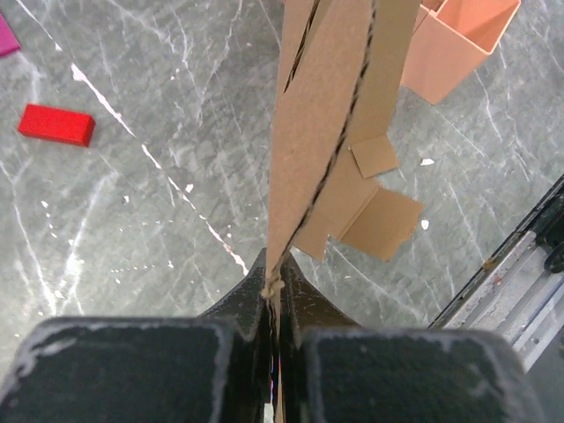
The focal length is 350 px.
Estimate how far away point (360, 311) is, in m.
0.330
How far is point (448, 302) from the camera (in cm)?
34.5
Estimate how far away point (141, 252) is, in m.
0.312
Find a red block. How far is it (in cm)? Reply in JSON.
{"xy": [44, 122], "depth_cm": 31.4}
